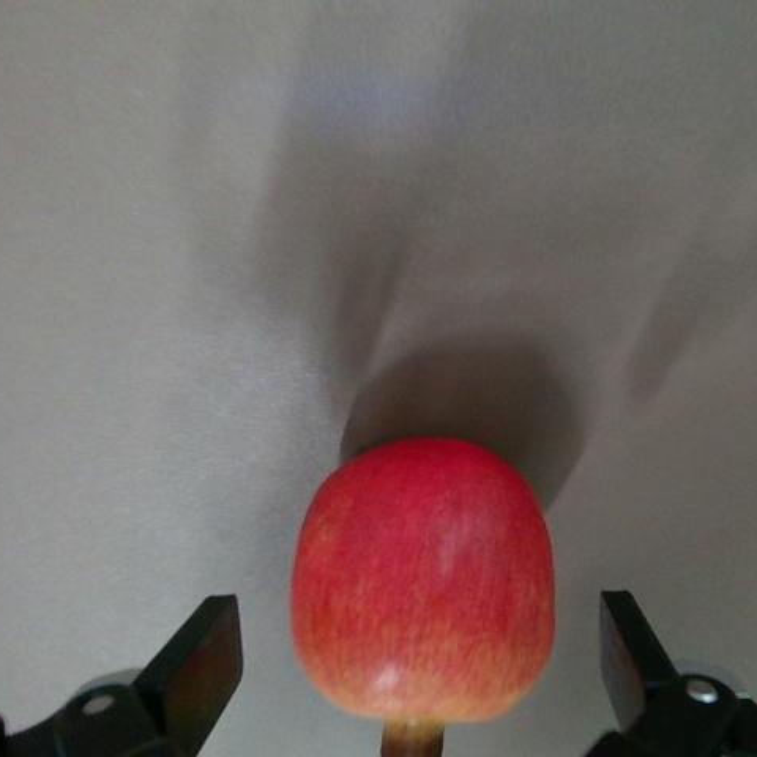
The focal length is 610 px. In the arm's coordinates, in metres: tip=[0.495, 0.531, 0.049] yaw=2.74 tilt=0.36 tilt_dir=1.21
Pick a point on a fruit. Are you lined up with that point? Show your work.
Fruit: at (423, 579)
Spot straight below the gripper: (420, 603)
Error right in the picture ≈ 0.001 m
Error up in the picture ≈ 0.023 m
Picture right, in the arm's axes = (cos(yaw), sin(yaw)) = (cos(2.74), sin(2.74)) = (-0.920, 0.391)
Picture up, in the arm's axes = (-sin(yaw), cos(yaw)) = (-0.391, -0.920)
Move = error right * picture right + error up * picture up = 0.001 * (-0.920, 0.391) + 0.023 * (-0.391, -0.920) = (-0.010, -0.021) m
New position = tip + move = (0.495, 0.531) + (-0.010, -0.021) = (0.485, 0.510) m
Distance to move = sqrt((-0.010)^2 + (-0.021)^2) = 0.023 m
Lined up (within 0.02 m)? 0.023 >= 0.02, so no
